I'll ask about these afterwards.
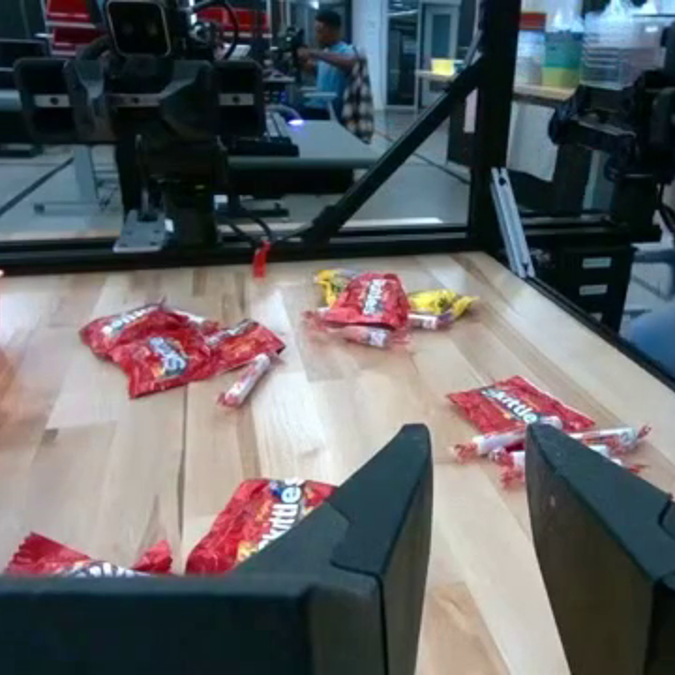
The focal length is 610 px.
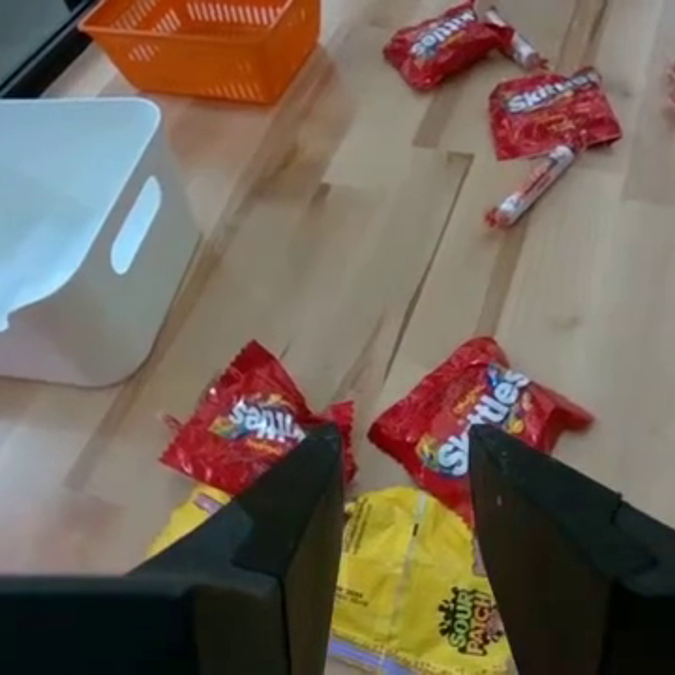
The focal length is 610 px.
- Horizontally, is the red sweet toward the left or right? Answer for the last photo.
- Right
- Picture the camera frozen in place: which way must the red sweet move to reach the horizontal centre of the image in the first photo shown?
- Right
